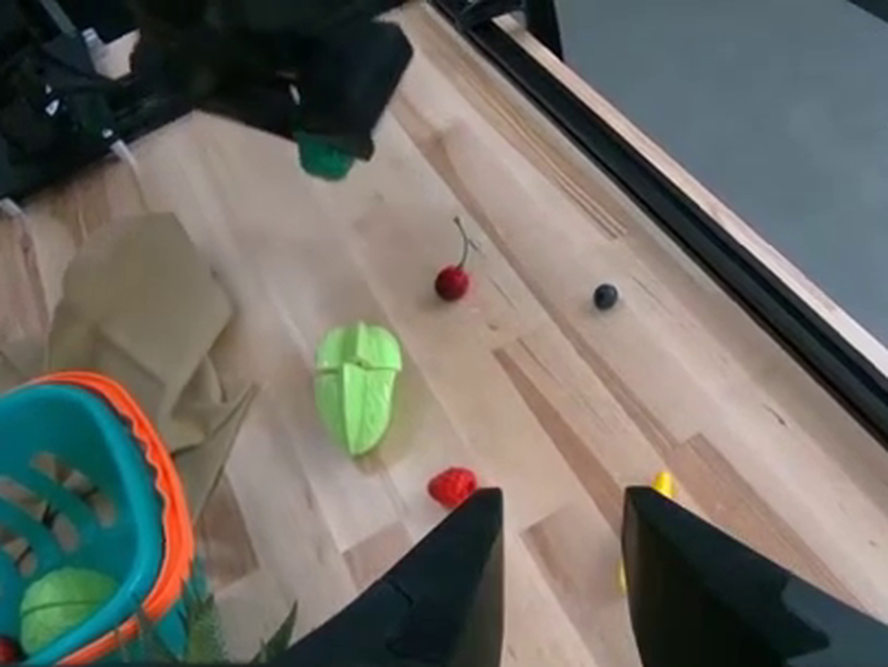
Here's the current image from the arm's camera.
Measured against the claw, the green ball seen at <64, 598> lies left.
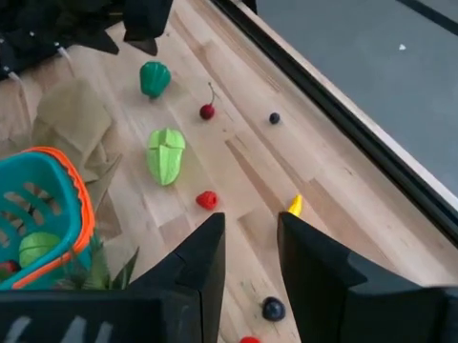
Measured against the claw, the red berry seen at <207, 110> lies left.
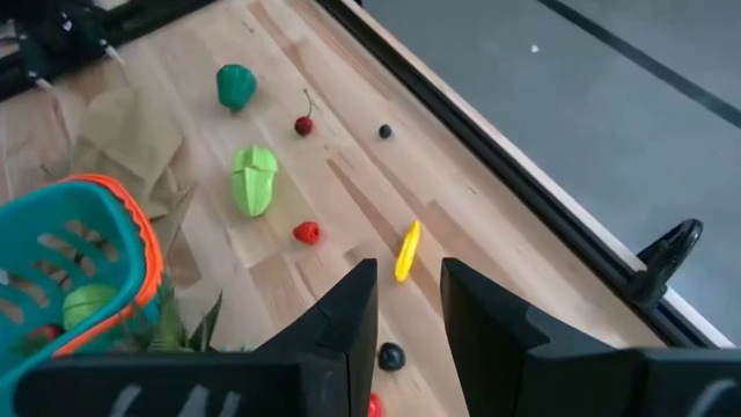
Measured against the claw, the green ball seen at <86, 300> lies left.
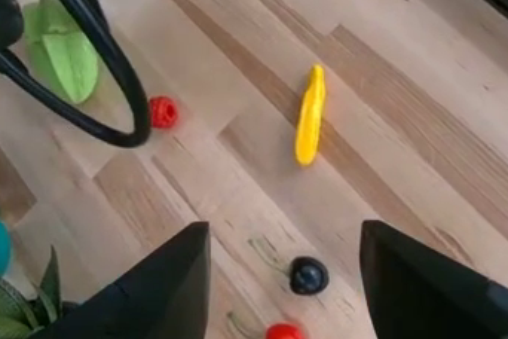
Measured against the claw, the red ball seen at <162, 103> lies left.
